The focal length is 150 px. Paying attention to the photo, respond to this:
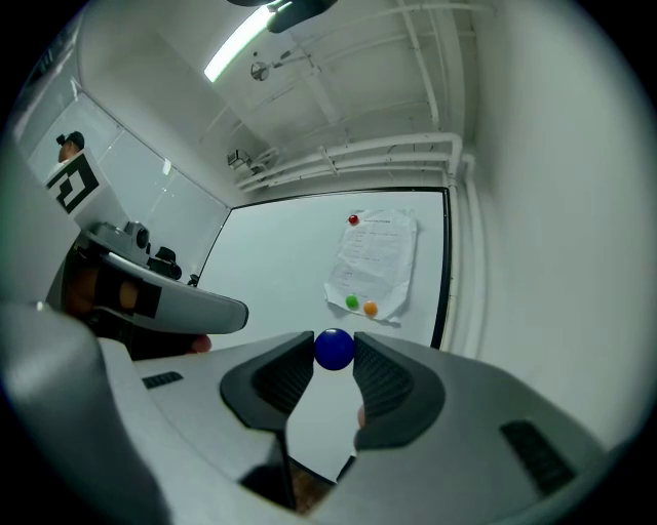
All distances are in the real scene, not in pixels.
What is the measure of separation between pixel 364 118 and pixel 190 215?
297.8cm

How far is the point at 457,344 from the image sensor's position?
0.814 metres

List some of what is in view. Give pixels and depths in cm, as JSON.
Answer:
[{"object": "blue magnet", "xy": [335, 349], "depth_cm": 11.0}]

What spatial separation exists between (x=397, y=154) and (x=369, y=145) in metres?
0.308

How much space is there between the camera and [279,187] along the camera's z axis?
102.56 inches

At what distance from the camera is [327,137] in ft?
6.606

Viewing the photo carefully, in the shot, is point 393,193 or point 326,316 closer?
point 326,316

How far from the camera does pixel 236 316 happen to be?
0.325ft

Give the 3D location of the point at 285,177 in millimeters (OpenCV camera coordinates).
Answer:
(-678, -1217, 2091)

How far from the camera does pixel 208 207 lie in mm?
2200

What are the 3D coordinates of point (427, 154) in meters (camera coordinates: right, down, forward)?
(0.918, -1.017, 1.180)

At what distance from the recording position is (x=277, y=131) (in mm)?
2111

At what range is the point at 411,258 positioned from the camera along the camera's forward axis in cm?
34.7

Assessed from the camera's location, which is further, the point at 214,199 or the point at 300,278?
the point at 214,199

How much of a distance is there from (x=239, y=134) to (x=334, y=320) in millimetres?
3629

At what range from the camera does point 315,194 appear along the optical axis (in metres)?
0.595

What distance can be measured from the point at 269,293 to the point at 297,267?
134 mm

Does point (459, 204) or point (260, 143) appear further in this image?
point (260, 143)
